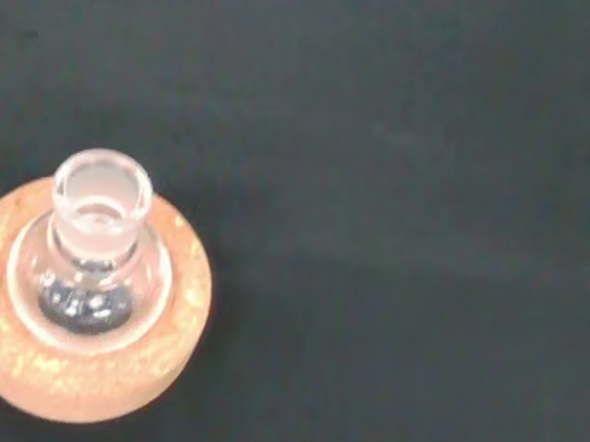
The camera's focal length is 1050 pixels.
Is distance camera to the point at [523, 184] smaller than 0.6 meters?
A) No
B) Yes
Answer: B) Yes
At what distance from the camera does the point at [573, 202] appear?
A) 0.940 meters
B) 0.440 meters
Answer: B) 0.440 meters
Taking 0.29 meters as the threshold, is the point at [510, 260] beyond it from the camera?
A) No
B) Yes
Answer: B) Yes
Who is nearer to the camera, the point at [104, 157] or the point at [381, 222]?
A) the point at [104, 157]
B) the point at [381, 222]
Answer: A) the point at [104, 157]
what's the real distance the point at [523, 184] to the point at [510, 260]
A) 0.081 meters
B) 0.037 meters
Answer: B) 0.037 meters
